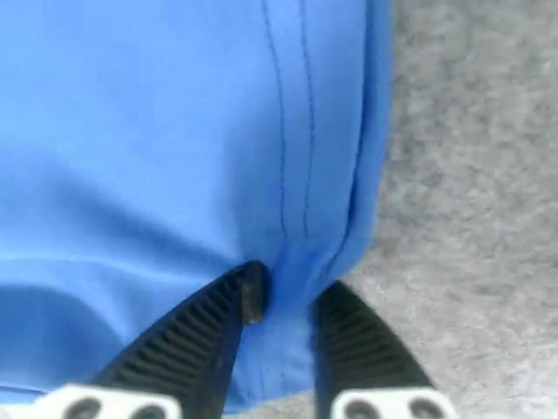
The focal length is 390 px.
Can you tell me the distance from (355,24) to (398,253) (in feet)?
0.214

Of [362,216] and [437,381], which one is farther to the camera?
[437,381]

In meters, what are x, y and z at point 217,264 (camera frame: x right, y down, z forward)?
(-0.022, 0.017, 0.121)

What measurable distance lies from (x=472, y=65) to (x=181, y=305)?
0.301 feet

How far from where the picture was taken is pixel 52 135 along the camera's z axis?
4.03 inches

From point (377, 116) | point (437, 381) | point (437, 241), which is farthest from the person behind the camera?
point (437, 381)

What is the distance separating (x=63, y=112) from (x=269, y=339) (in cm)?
8.9

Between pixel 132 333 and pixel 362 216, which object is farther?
pixel 132 333

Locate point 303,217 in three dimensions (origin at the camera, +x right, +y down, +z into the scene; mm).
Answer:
(5, 2, 108)

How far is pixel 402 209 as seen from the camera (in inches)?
4.31

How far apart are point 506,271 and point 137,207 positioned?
0.363 feet

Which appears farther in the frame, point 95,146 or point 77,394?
point 95,146

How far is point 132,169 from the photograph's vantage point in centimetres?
10.7

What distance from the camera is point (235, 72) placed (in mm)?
90

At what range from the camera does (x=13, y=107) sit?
0.098 meters

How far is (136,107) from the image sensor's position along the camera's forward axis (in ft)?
0.320

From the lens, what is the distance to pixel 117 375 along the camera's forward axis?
0.082 m

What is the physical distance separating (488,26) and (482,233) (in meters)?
0.055

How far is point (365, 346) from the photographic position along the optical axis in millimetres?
93

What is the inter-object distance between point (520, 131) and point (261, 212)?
69 mm

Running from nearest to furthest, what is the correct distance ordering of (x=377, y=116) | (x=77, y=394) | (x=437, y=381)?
(x=77, y=394) < (x=377, y=116) < (x=437, y=381)

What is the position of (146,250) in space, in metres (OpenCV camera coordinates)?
(-0.043, 0.012, 0.120)

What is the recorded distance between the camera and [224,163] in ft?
0.340
